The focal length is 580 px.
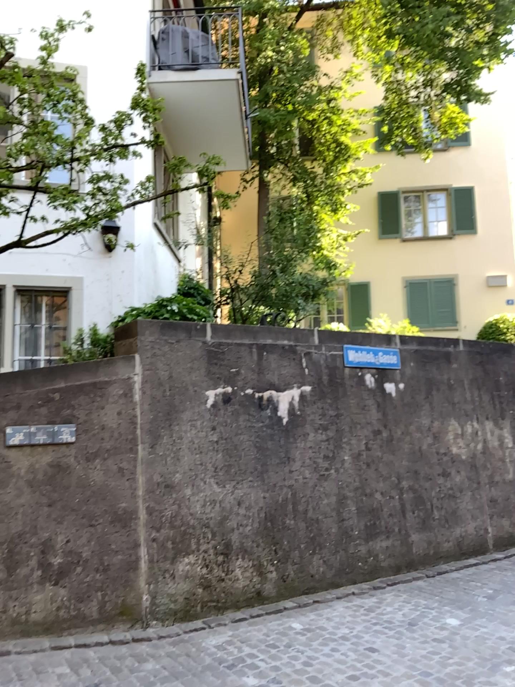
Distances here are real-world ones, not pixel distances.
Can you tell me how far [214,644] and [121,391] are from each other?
175cm

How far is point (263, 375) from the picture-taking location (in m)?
4.85

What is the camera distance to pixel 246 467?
4590mm

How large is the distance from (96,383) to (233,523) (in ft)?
4.91

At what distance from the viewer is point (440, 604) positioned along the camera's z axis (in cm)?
450

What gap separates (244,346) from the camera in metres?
4.80

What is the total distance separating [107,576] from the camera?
12.3ft

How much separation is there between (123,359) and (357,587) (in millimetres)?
2714

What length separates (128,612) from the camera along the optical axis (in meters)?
3.80

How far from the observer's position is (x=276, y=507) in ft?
15.4

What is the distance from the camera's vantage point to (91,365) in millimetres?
4004

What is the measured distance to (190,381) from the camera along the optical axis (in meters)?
4.41

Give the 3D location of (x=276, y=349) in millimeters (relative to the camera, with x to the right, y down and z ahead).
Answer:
(152, 63, 4945)

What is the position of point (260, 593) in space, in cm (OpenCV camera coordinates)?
(1, 194, 443)

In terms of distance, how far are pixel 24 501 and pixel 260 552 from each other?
72.6 inches

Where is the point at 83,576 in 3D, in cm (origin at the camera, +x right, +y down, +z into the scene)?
(-113, 151, 370)
